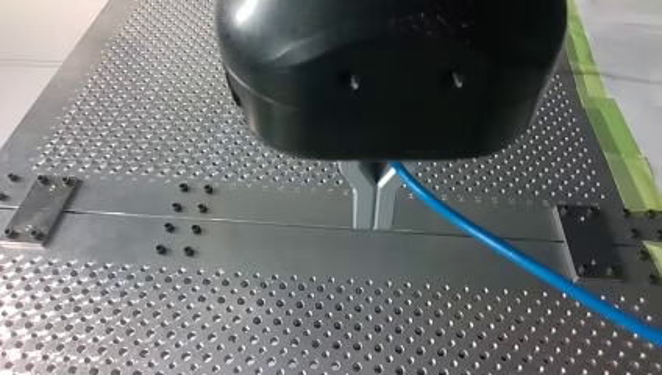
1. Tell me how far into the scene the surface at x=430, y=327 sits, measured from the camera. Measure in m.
0.469 m
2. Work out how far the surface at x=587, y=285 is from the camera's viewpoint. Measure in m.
0.501 m
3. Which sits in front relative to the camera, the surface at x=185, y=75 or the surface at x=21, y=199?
The surface at x=21, y=199
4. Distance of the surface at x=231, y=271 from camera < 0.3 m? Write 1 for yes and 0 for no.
0
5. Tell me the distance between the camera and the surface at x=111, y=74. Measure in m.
0.724 m
